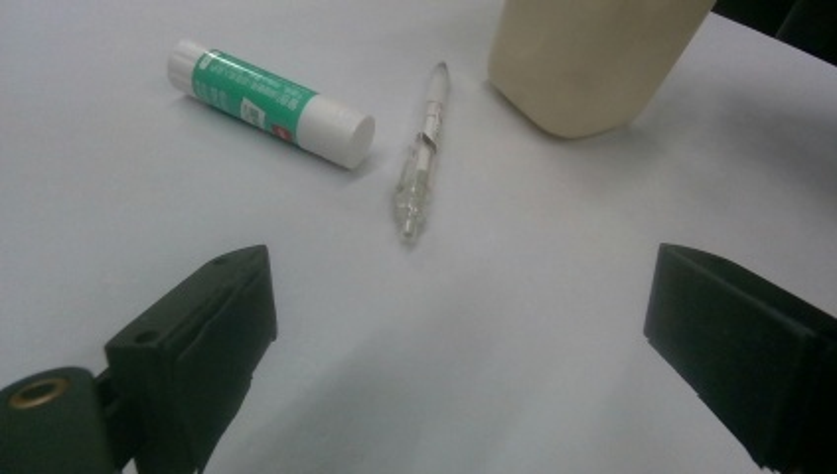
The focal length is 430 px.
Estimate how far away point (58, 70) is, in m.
0.20
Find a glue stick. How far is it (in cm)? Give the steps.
Location: (245, 91)
Edge pixels: (171, 57), (369, 147)
Span in the image = √((369 - 171)² + (147 - 57)²) = 217 px
True span ≈ 9.8 cm
Depth = focal length · true span / span in the image = 430 · 9.8 / 217 = 19.4 cm
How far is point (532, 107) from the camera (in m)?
0.24
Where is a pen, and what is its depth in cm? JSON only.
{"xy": [417, 174], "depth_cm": 19.2}
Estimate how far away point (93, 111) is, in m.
0.19
